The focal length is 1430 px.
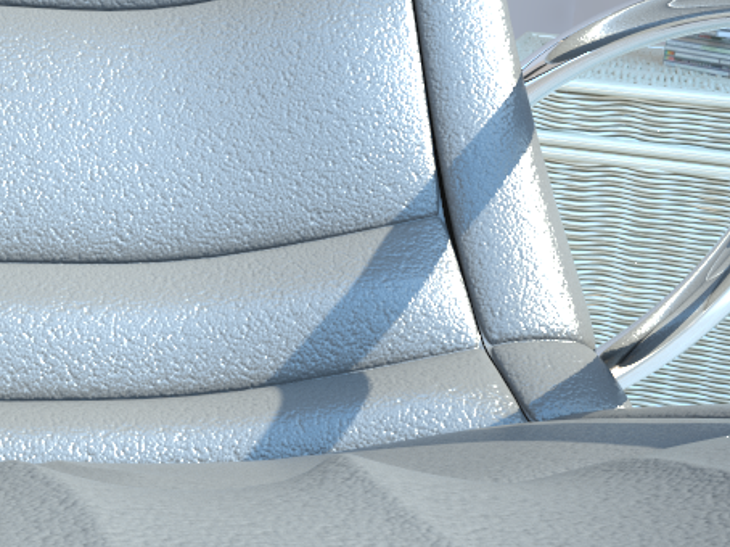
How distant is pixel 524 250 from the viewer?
0.94m

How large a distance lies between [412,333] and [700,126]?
0.88 meters

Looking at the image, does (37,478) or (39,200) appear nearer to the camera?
(37,478)

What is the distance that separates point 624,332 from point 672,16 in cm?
20

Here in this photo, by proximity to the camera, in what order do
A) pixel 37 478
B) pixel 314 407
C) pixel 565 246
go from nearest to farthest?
pixel 37 478
pixel 314 407
pixel 565 246

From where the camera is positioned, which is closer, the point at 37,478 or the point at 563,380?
the point at 37,478

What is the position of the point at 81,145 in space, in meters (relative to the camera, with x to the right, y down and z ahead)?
(-0.18, -0.08, 0.91)

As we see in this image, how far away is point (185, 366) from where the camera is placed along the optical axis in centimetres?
87

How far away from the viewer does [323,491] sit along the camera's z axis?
0.46 metres

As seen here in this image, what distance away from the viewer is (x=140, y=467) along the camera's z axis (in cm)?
68

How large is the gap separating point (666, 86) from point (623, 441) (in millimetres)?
1152

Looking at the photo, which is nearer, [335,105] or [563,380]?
[563,380]

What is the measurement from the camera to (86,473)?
63 centimetres

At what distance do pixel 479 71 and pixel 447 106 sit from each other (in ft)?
0.12

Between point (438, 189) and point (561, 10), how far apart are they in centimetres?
319

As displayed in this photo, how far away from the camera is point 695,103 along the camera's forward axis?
1.67 m

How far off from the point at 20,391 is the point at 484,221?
12.6 inches

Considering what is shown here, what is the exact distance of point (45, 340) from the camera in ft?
2.77

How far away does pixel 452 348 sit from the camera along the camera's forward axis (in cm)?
90

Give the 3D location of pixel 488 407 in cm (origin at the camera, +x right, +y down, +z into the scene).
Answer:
(7, 8, 86)

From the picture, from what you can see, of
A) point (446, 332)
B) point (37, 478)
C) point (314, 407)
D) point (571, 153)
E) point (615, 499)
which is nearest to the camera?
point (37, 478)

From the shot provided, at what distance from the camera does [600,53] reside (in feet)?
3.22

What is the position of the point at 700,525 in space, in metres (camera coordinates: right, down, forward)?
(0.10, 0.07, 0.43)
